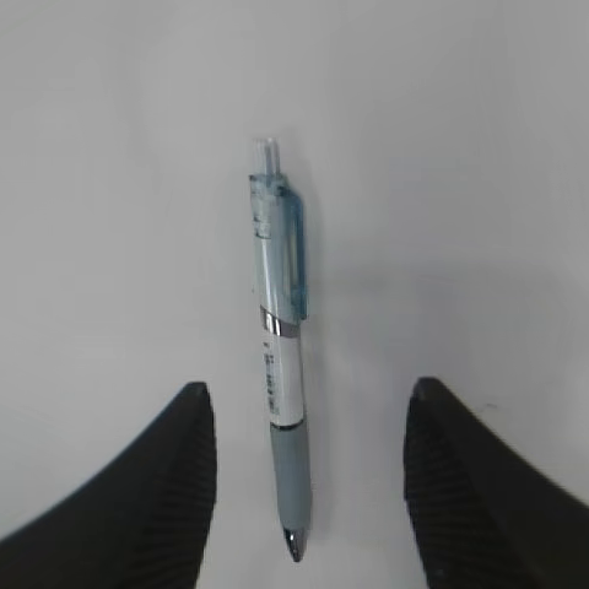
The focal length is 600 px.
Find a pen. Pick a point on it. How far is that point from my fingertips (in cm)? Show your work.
Where the fingertips would meet: at (306, 397), depth ~ 12.1 cm
Pen: at (279, 238), depth ~ 18.8 cm
Ahead = object depth - fingertip depth = 18.8 - 12.1 = 6.7 cm
Right of the fingertips ~ -0.9 cm
Down from the fingertips ~ -3.6 cm
Distance = sqrt(ahead**2 + right**2 + down**2) = sqrt(6.7**2 + (-0.9)**2 + (-3.6)**2) = 7.7 cm
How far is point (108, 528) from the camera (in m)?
0.07
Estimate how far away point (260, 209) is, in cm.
18.6
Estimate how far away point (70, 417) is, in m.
0.23
